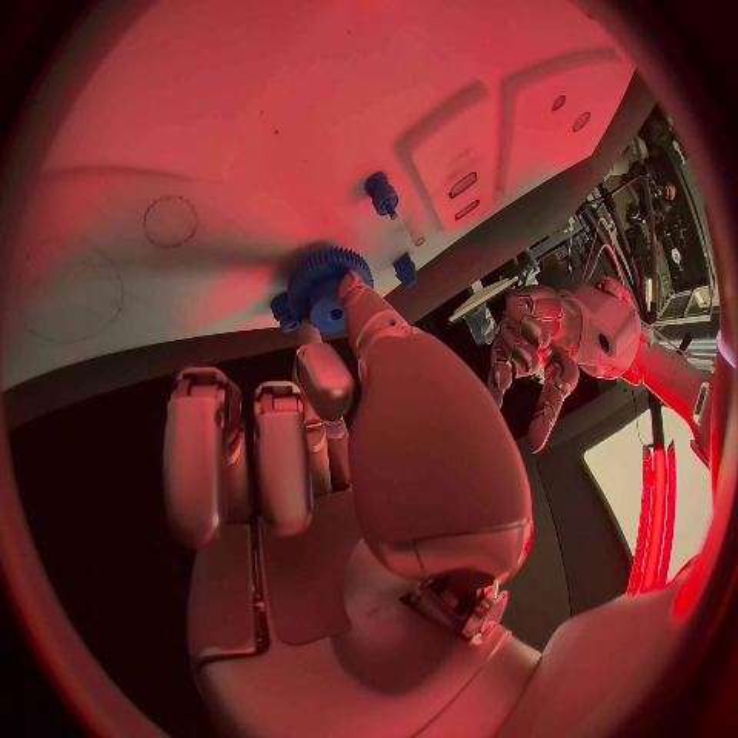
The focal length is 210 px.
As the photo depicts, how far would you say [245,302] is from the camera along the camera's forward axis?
13.2 cm

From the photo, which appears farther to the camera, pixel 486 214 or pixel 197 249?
pixel 486 214

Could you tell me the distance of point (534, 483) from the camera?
1.62 m

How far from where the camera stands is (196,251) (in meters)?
0.07

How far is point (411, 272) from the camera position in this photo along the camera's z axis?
19.2 cm

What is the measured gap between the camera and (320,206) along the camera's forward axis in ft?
0.32

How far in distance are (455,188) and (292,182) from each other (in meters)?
0.11

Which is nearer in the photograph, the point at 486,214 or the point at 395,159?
the point at 395,159

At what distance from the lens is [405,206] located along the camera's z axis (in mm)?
126

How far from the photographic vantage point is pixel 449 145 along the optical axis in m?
0.08

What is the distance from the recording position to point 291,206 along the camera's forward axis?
0.283 ft

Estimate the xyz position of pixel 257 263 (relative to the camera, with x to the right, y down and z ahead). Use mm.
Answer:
(-62, -50, 107)

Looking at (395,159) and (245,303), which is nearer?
(395,159)

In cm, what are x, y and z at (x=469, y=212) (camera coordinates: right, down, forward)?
(9.4, -11.0, 15.0)

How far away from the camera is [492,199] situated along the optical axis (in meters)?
0.15

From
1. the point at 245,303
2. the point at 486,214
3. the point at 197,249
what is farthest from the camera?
the point at 486,214

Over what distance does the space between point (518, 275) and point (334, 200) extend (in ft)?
5.07

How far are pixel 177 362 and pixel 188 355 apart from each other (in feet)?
0.04

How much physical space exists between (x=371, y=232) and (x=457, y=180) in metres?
0.07

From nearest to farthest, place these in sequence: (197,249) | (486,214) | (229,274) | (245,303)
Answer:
(197,249) < (229,274) < (245,303) < (486,214)

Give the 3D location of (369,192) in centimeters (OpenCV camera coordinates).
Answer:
(0.4, -7.6, 9.7)

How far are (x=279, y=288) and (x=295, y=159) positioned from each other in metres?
0.09

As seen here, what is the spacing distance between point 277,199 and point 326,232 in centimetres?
4.3
